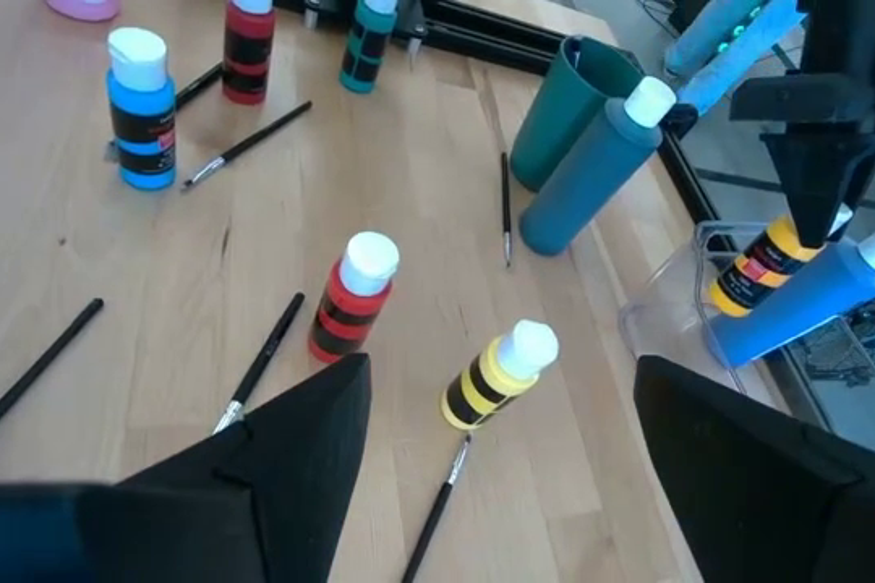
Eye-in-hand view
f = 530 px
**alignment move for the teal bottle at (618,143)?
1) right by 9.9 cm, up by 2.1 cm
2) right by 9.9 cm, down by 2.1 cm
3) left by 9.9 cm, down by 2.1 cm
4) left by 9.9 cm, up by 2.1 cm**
1)

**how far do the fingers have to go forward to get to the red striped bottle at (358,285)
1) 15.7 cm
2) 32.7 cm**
1)

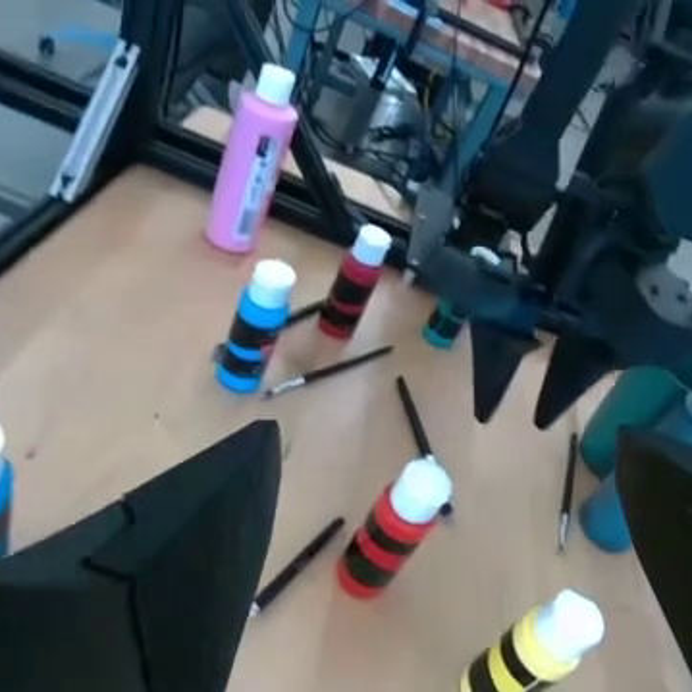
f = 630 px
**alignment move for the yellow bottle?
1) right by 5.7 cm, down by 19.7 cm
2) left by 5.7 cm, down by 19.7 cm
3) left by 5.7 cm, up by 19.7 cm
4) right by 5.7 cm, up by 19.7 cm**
1)

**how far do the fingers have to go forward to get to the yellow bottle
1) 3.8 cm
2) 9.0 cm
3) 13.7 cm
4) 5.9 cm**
3)

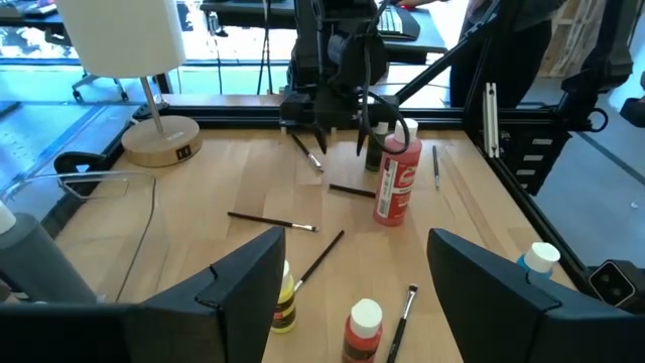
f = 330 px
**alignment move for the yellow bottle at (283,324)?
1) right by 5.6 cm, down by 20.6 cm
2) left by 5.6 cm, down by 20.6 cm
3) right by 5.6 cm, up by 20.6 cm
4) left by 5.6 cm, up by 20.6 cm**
2)

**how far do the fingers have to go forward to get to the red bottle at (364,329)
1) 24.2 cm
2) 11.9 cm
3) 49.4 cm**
2)

